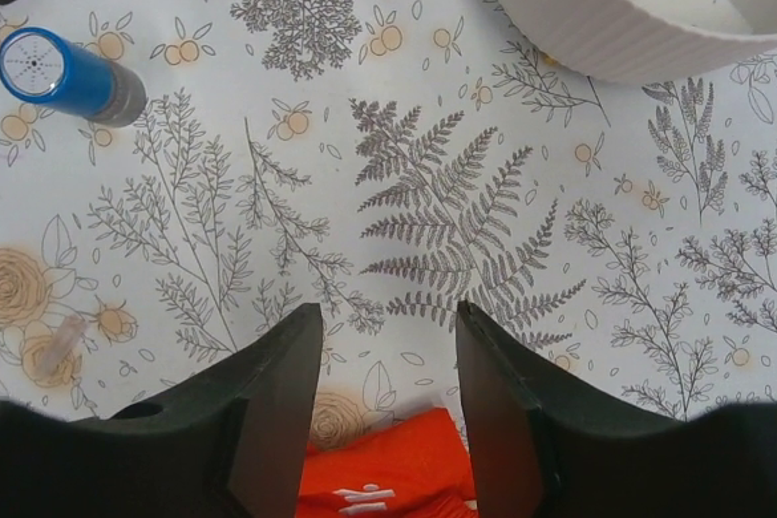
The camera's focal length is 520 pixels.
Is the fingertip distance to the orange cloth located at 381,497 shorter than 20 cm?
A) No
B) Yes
B
